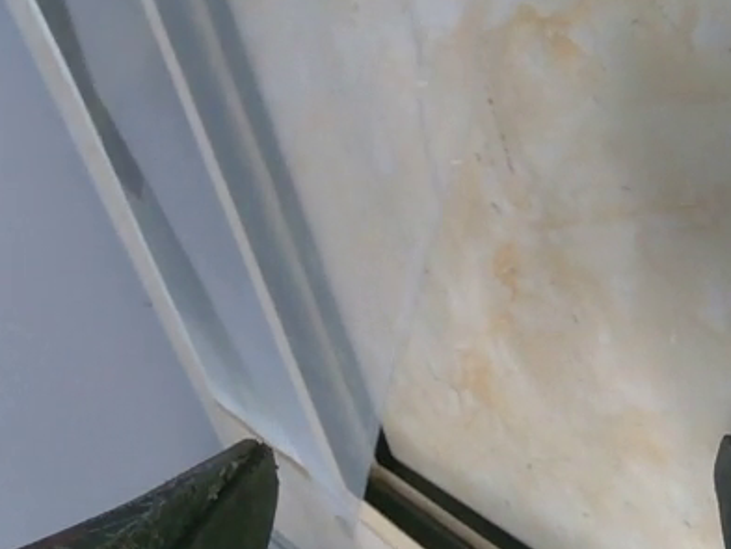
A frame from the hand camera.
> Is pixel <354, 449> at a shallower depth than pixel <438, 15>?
no
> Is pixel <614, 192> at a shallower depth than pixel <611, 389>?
yes
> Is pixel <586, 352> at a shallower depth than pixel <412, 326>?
yes
